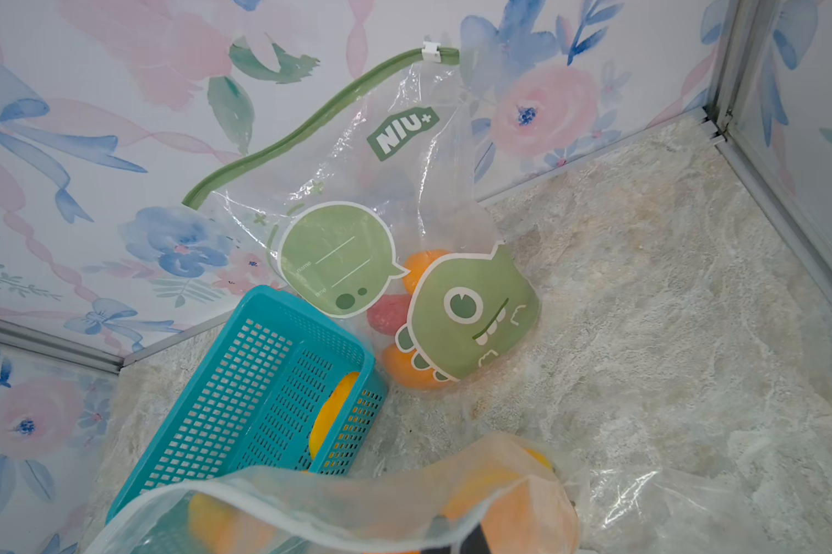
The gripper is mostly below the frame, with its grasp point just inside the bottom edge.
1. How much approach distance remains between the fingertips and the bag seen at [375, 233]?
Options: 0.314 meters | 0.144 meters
0.314 meters
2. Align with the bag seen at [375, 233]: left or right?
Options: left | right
left
